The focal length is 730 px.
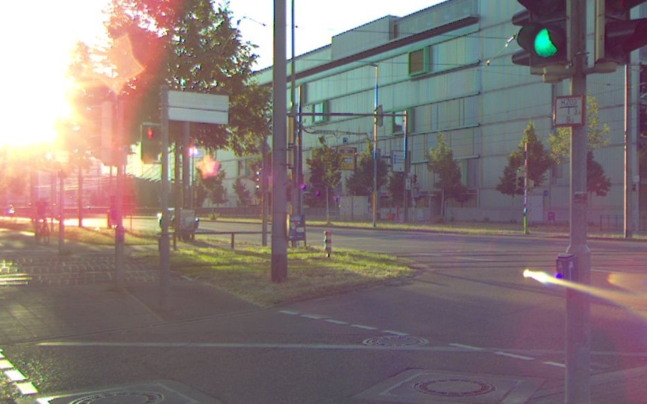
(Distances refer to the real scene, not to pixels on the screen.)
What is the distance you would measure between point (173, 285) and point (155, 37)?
70.4 feet

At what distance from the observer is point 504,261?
57.9 ft

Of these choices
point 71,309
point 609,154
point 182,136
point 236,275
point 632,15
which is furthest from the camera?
point 609,154

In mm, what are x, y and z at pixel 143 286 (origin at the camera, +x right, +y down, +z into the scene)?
(-3332, 1516, 13976)

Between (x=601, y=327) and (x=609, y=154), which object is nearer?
(x=601, y=327)

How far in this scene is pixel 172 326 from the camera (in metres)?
9.68

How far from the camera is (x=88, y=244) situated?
80.9 ft

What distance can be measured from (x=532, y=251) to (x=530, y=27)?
53.8 ft

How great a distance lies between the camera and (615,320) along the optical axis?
30.6 feet

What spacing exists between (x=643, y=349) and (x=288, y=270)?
353 inches

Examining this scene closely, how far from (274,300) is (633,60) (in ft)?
210

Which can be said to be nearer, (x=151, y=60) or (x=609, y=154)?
(x=151, y=60)

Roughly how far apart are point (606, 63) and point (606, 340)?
14.1 ft

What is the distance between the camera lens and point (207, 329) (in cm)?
941

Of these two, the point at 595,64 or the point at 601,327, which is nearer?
the point at 595,64

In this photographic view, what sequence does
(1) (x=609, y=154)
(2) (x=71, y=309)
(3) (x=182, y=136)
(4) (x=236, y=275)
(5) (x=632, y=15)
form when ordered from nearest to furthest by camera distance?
(5) (x=632, y=15), (2) (x=71, y=309), (4) (x=236, y=275), (3) (x=182, y=136), (1) (x=609, y=154)

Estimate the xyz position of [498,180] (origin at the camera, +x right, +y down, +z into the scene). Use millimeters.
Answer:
(17836, -2069, 73733)

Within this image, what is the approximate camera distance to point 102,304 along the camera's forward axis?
11.8 meters

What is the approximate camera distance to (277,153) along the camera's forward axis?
1486cm

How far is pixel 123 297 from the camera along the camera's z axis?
1254cm

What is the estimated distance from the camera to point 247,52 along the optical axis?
109 feet

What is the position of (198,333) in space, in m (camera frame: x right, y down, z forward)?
(-1.53, 1.56, 9.20)

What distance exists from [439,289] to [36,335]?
660 centimetres
